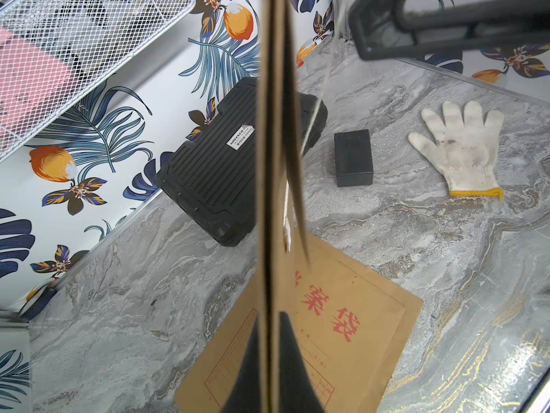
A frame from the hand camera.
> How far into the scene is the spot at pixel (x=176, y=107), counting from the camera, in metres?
around 0.556 metres
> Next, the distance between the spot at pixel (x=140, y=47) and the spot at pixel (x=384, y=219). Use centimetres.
around 48.3 centimetres
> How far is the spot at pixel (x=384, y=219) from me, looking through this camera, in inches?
around 17.0 inches
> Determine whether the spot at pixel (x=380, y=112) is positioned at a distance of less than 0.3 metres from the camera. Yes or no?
no
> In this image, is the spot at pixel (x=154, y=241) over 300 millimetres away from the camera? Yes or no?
yes
